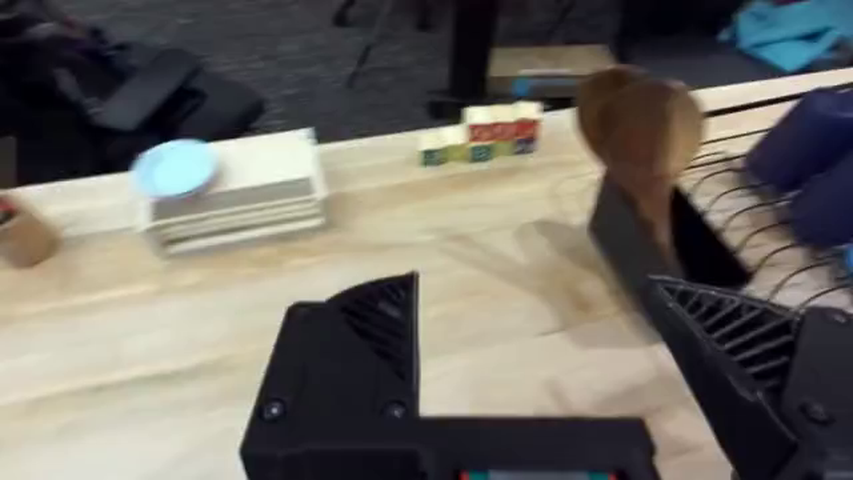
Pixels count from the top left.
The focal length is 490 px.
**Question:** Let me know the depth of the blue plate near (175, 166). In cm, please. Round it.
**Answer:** 50 cm

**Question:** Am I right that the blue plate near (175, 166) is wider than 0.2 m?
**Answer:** no

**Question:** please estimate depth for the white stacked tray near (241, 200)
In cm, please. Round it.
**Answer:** 52 cm

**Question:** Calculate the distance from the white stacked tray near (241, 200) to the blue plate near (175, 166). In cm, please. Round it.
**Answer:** 7 cm

